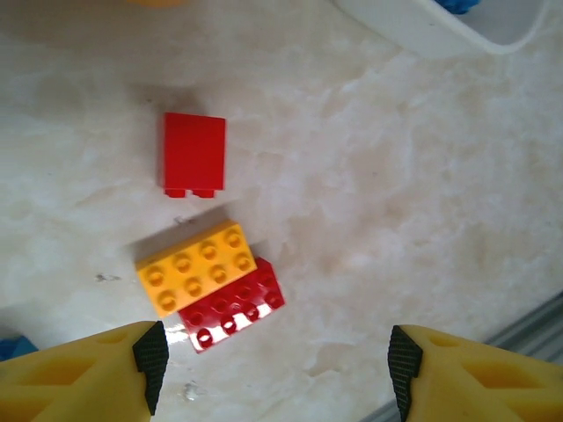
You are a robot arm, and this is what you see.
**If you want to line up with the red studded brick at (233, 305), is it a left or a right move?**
left

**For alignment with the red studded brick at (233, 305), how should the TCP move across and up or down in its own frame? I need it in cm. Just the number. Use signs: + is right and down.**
(-2.7, 7.1)

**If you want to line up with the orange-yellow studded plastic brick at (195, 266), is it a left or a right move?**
left

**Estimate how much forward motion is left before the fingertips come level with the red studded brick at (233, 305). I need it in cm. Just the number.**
9.6

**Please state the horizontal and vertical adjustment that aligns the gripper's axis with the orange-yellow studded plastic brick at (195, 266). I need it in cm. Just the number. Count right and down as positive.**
(-4.7, 4.3)

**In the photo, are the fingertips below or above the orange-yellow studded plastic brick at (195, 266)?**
below

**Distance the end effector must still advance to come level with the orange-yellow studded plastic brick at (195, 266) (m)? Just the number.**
0.096

